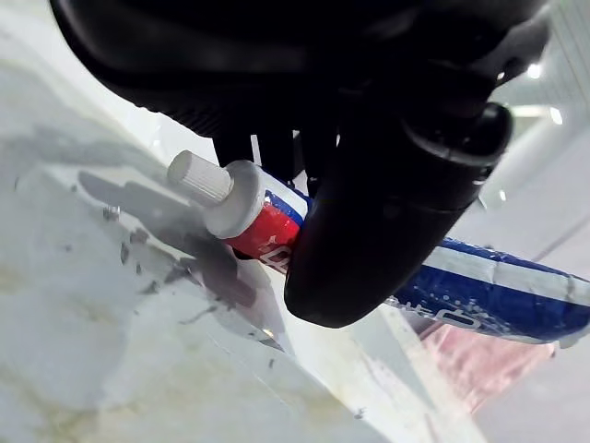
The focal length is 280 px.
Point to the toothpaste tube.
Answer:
(443, 276)

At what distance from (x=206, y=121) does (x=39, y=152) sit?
67 mm

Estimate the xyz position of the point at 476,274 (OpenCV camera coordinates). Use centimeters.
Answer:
(6.0, 1.5, 10.1)

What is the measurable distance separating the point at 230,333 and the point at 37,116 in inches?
4.38

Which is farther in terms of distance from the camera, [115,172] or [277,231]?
[115,172]

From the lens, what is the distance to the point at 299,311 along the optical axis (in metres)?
0.082

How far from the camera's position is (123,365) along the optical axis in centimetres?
10.2

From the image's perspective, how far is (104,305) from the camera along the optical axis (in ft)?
0.329

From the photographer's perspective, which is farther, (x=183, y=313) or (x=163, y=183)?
(x=163, y=183)

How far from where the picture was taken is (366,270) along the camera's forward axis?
0.197ft

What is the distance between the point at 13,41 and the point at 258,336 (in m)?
0.171

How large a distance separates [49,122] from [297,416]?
162 mm

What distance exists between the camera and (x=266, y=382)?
130mm

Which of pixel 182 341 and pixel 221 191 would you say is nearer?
pixel 221 191

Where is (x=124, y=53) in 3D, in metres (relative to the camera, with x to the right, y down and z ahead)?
(-0.030, -0.029, 0.045)

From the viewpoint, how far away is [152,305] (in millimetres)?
107

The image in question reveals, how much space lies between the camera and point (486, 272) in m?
0.100

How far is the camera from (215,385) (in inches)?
4.53
